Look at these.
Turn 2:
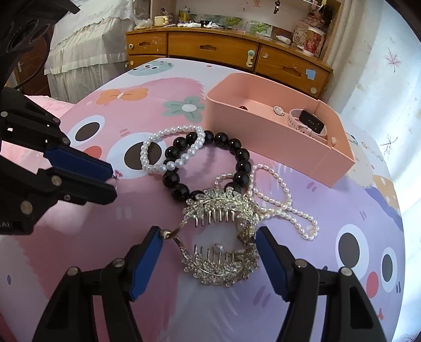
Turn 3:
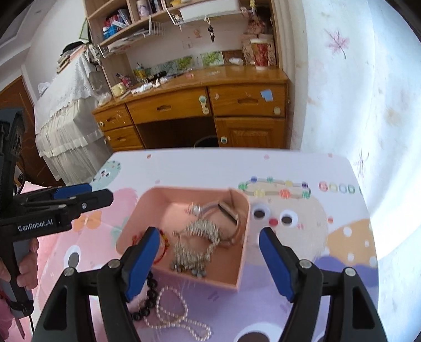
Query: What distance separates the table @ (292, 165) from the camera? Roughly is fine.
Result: Approximately 31 cm.
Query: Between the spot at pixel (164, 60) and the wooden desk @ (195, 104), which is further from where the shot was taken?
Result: The spot at pixel (164, 60) is further away.
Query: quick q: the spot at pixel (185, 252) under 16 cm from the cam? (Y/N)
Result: N
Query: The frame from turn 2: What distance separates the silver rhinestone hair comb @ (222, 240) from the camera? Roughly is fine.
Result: It's about 12 cm away.
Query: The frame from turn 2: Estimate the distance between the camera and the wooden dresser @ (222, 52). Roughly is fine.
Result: Close to 68 cm.
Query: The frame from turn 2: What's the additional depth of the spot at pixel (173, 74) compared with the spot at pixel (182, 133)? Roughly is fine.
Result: The spot at pixel (173, 74) is 12 cm farther back.
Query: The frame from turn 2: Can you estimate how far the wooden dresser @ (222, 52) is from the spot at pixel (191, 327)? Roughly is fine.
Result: It comes to 92 cm.
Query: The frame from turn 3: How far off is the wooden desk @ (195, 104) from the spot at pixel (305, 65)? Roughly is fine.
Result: They're about 53 cm apart.
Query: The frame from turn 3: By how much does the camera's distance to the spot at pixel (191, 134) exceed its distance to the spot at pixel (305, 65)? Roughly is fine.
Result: 97 cm more distance.
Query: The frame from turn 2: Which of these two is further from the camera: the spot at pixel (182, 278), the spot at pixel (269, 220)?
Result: The spot at pixel (269, 220) is further.
